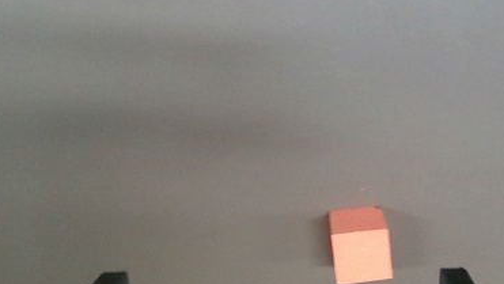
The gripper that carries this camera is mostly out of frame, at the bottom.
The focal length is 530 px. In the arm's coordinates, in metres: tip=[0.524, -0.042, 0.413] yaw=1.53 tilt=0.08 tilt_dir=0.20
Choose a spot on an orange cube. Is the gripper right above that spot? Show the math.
Orange cube: pixel (359, 228)
Where the gripper would land: (300, 66)
Error right in the image ~ 0.061 m
Error up in the image ~ -0.170 m
Image right, in the arm's axes = (cos(yaw), sin(yaw)) = (cos(1.53), sin(1.53)) = (0.041, 0.999)
Image up, in the arm's axes = (-sin(yaw), cos(yaw)) = (-0.999, 0.041)
Move = error right * image right + error up * image up = 0.061 * (0.041, 0.999) + (-0.170) * (-0.999, 0.041) = (0.172, 0.054) m
Target = tip + move = (0.524, -0.042) + (0.172, 0.054) = (0.696, 0.012) m
Length of the move = sqrt(0.172**2 + 0.054**2) = 0.180 m
Lined up (within 0.02 m)? 0.180 >= 0.02, so no
